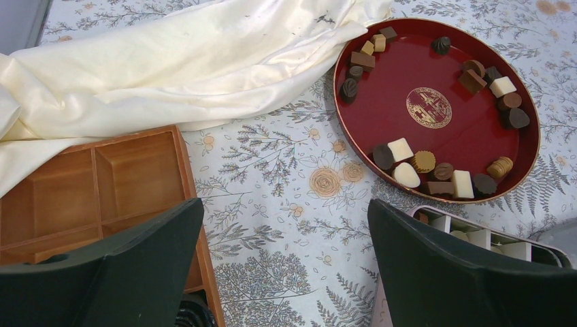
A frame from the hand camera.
**Looking at the image, does the wooden tray at (101, 177) sit to the right of the end effector? (Y/N)
Write None for anything that's not in the picture.**
N

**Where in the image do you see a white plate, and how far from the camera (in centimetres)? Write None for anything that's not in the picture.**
None

**Point to the red plate, then give the depth in centimetres. Write None for anything that's not in the picture.**
(435, 75), 45.2 centimeters

